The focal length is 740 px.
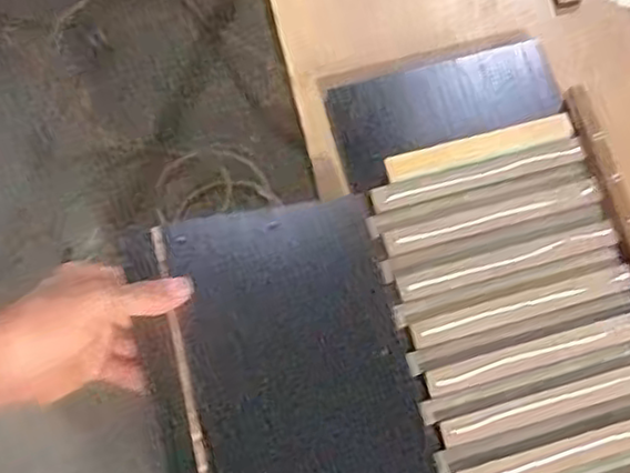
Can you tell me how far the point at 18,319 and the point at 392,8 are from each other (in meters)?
0.399

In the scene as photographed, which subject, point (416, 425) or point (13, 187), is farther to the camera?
point (13, 187)

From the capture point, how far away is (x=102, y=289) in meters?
0.487

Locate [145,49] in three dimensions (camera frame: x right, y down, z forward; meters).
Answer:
(-0.378, -0.424, 1.754)

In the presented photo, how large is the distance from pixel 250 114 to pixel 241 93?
54mm

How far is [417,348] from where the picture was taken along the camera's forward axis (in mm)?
543

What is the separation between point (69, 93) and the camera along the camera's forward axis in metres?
1.745

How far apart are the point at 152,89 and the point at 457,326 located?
133.2cm

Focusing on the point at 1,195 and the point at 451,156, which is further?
the point at 1,195

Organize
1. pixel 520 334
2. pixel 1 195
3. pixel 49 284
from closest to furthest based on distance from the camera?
pixel 49 284
pixel 520 334
pixel 1 195

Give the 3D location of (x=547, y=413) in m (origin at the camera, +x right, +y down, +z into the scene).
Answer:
(0.167, 0.127, 0.517)

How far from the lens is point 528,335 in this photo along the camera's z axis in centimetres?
53.5

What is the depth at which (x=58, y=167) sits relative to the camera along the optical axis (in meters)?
1.675

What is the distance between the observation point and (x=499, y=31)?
64.0cm

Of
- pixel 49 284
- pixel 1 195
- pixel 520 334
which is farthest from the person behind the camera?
pixel 1 195

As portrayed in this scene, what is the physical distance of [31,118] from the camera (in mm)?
1717

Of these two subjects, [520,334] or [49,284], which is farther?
[520,334]

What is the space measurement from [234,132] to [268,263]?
1.132 meters

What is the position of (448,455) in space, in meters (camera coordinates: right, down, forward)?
(0.095, 0.155, 0.516)

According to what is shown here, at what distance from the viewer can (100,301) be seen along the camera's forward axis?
48.1cm

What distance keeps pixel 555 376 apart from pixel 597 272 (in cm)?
8.8

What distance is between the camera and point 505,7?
64.6cm

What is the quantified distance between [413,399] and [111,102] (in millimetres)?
1366
